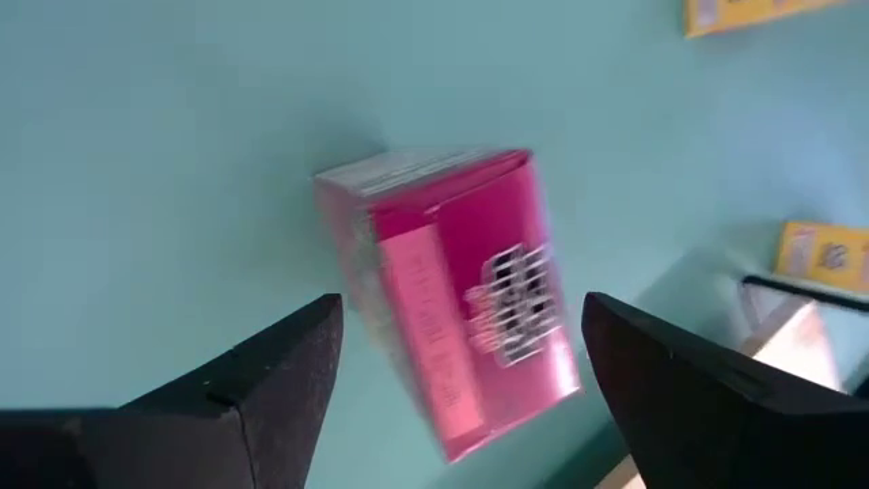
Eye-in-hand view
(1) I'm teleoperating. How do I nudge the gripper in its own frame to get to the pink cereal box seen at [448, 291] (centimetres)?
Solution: Left: 0.7 cm, then up: 0.5 cm, then forward: 0.6 cm
